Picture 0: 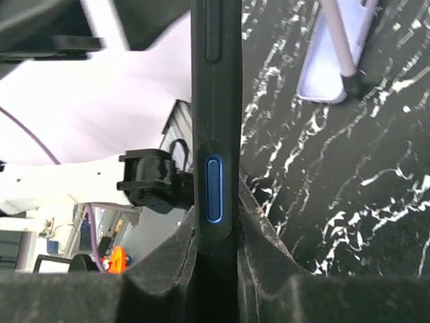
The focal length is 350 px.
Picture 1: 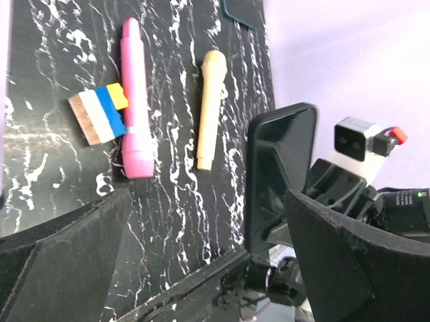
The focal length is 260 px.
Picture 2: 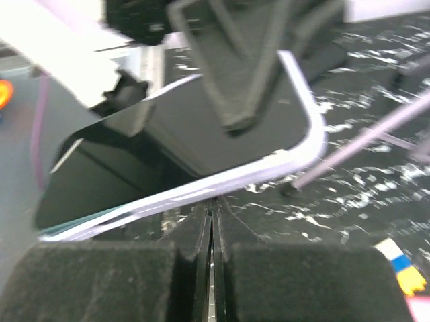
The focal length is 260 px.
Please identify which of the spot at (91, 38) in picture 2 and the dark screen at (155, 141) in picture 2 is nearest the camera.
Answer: dark screen at (155, 141) in picture 2
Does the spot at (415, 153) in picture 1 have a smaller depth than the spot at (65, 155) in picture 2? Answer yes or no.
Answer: No
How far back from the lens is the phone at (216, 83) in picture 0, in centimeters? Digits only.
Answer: 8.6
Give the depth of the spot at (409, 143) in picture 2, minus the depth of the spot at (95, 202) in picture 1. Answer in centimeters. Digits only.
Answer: 33.5
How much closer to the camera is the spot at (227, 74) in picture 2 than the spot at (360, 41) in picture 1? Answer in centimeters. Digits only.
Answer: 53.4
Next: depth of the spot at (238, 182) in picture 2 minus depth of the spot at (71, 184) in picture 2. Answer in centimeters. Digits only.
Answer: -3.6
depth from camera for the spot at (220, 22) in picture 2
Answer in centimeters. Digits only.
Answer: 14.0
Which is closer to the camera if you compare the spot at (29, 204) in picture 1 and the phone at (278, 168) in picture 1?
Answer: phone at (278, 168) in picture 1
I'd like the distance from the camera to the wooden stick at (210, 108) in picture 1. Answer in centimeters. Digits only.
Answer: 49.5
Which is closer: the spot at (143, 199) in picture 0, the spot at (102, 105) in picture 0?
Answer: spot at (143, 199) in picture 0
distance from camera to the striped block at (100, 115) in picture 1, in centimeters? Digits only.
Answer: 32.3
